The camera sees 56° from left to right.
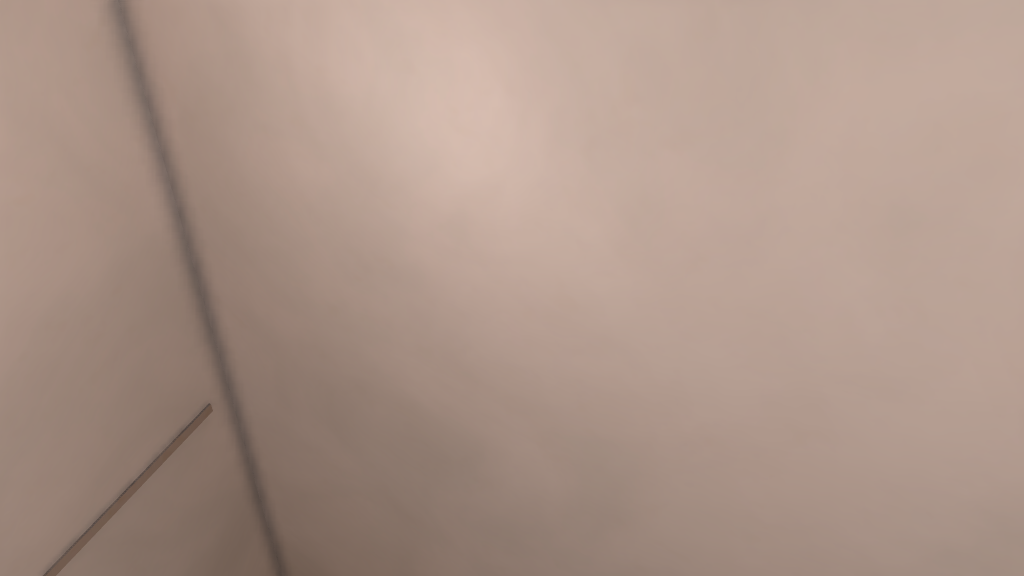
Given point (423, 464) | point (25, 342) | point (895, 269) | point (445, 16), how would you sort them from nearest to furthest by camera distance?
point (895, 269) → point (445, 16) → point (25, 342) → point (423, 464)

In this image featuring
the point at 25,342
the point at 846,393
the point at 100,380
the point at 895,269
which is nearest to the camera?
the point at 895,269

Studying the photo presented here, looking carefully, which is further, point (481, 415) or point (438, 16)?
point (481, 415)

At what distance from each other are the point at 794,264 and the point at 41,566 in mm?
1194

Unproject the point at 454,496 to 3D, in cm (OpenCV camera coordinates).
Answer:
(-9.6, 34.6, 159.4)

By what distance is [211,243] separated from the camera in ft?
4.78

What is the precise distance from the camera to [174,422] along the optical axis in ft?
5.34

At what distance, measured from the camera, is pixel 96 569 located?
157.6 cm

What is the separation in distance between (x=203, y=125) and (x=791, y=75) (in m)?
0.79

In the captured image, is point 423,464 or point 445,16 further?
point 423,464

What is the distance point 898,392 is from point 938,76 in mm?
365

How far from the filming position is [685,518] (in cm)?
132.2

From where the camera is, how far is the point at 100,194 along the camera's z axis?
4.237ft

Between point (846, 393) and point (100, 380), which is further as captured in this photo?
point (100, 380)

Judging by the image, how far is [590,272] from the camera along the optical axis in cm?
110.7

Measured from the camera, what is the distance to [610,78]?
926 millimetres

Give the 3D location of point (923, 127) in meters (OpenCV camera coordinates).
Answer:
(0.346, -0.135, 0.807)

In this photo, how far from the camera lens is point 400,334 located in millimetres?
1370

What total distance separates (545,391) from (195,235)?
1.963 ft

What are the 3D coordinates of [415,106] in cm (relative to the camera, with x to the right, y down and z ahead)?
(-10.8, -20.3, 107.3)

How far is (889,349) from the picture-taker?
0.97 metres

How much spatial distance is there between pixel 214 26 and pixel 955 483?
99.5cm

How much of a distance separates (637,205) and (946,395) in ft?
1.21
